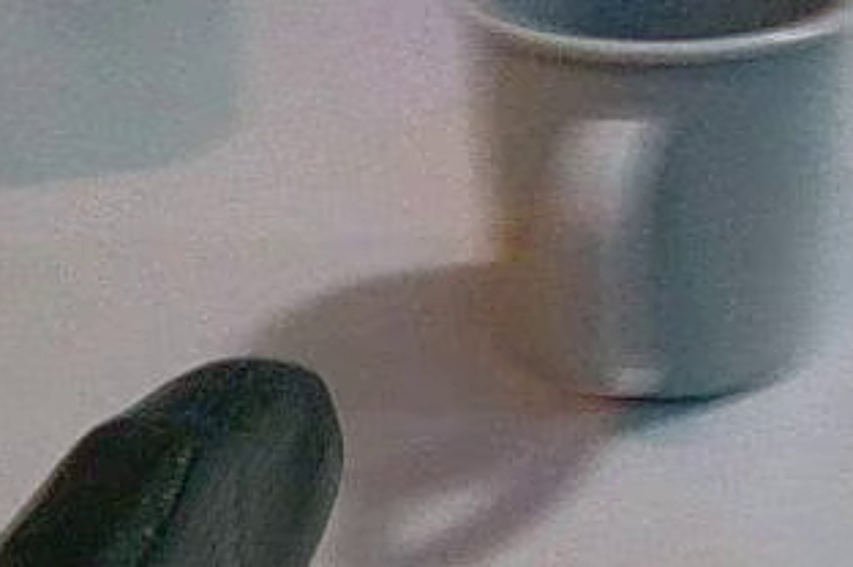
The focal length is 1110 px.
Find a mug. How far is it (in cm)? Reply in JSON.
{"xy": [660, 72], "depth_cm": 19.5}
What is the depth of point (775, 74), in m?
0.200
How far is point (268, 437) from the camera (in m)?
0.085
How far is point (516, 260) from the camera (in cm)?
23.0
